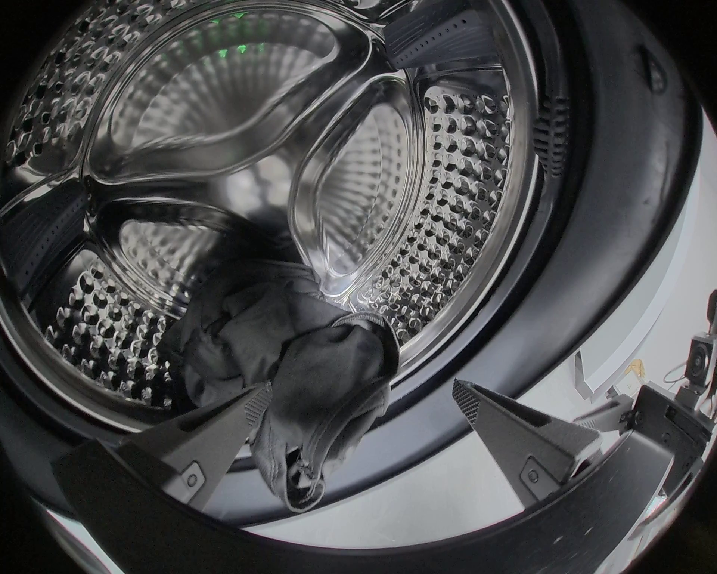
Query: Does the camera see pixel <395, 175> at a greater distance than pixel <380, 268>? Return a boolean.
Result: False
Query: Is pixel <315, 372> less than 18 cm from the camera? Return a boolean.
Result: True
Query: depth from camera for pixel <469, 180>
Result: About 22 cm.
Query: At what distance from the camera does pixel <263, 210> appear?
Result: About 22 cm.
